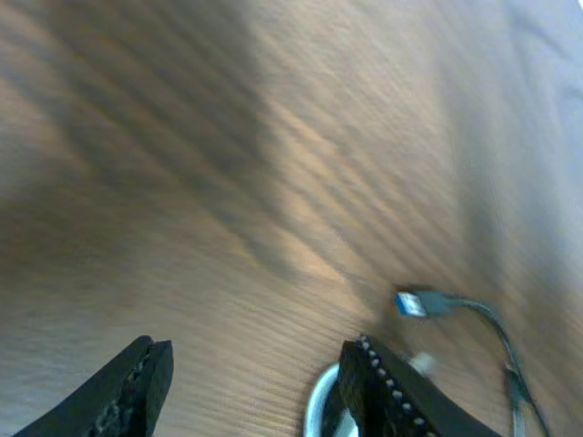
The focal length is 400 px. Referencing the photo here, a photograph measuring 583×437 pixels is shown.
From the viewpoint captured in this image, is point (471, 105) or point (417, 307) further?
point (471, 105)

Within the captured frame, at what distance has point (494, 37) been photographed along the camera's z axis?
0.29m

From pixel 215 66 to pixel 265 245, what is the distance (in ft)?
0.26

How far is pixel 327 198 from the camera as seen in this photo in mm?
194

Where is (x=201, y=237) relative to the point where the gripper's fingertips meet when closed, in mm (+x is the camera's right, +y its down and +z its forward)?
(-27, -26, 59)

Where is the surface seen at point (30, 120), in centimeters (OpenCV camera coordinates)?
(-8.3, -3.1, 11.8)

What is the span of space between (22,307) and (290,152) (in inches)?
4.75

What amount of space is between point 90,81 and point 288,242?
4.01 inches

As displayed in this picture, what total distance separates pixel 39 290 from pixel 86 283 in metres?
0.01

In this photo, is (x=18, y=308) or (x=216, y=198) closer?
(x=18, y=308)

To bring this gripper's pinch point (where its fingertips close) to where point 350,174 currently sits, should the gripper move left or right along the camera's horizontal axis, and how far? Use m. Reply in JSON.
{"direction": "right", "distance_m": 0.038}

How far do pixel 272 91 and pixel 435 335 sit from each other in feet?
0.58

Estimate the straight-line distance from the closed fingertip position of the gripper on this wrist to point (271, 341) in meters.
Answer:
0.08

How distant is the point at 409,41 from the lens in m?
0.23

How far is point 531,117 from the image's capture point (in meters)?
0.32

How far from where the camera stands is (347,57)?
0.664ft

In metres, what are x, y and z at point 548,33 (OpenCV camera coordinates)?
(0.210, -0.152, 0.339)

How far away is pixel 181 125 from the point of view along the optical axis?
14.9 cm

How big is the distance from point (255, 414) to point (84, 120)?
13.7 centimetres

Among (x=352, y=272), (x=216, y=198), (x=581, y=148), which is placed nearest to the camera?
(x=216, y=198)

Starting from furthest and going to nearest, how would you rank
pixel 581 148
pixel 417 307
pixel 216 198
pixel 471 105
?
pixel 581 148 → pixel 471 105 → pixel 417 307 → pixel 216 198

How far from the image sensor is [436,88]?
24.7 centimetres

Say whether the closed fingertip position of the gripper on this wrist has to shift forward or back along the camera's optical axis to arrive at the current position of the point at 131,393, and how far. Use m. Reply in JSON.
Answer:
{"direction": "back", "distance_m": 0.021}

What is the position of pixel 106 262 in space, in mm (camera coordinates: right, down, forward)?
(-65, 15, 133)

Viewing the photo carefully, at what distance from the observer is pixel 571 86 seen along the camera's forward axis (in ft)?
1.21

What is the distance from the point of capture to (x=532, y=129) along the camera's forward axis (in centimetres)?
32.4

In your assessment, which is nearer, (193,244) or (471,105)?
(193,244)
